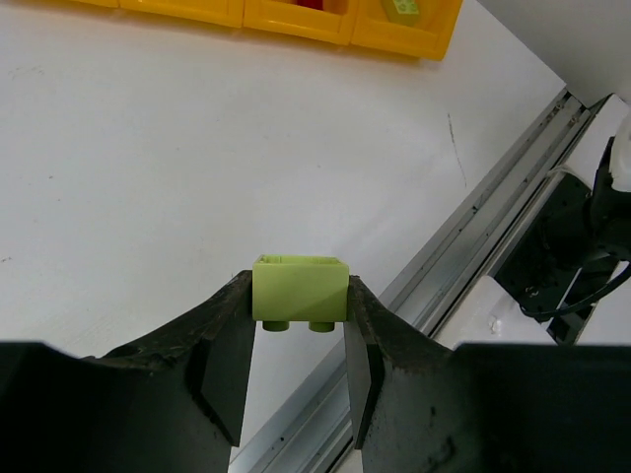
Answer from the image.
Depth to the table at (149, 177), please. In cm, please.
I'd estimate 35.5 cm.
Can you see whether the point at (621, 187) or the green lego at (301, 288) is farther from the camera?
The point at (621, 187), I'd say.
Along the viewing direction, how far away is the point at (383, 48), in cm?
Somewhere near 44.9 cm.
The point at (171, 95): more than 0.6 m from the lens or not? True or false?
False.
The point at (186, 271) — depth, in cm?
Roughly 33.6 cm.
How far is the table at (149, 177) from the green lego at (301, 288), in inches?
~11.1 in
